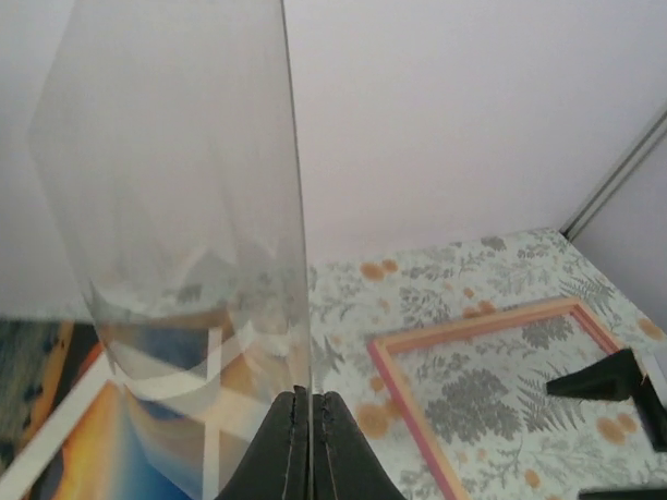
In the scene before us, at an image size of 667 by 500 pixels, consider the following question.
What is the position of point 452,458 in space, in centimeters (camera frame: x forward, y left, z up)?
(59.5, -14.7, -25.8)

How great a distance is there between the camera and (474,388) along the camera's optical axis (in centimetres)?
68.4

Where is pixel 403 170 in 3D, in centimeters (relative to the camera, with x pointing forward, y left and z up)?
(69.4, -10.1, 11.6)

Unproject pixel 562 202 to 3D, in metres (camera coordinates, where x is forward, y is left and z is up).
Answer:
(0.991, -0.465, 0.098)

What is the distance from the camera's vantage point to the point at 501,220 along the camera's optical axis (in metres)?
0.940

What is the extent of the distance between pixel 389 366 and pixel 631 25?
583mm

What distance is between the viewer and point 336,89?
532mm

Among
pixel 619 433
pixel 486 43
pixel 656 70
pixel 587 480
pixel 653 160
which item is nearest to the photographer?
pixel 486 43

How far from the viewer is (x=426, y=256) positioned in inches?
34.08

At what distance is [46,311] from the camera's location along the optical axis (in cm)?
56.6

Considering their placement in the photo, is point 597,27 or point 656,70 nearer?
point 597,27

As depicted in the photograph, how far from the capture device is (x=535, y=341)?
2.587 ft

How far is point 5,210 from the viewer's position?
1.495 feet

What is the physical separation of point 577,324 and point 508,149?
0.331 meters

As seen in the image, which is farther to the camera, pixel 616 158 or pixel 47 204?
pixel 616 158

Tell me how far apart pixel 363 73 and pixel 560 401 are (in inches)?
21.44

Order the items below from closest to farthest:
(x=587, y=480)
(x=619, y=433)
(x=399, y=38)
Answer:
(x=399, y=38), (x=587, y=480), (x=619, y=433)

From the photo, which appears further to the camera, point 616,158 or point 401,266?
point 616,158

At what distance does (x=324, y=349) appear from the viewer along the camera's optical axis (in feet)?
2.148

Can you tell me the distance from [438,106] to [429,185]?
0.500 feet

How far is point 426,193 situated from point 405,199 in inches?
1.51

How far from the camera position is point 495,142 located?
74.2 cm

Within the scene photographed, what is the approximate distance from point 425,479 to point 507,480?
11.0 centimetres
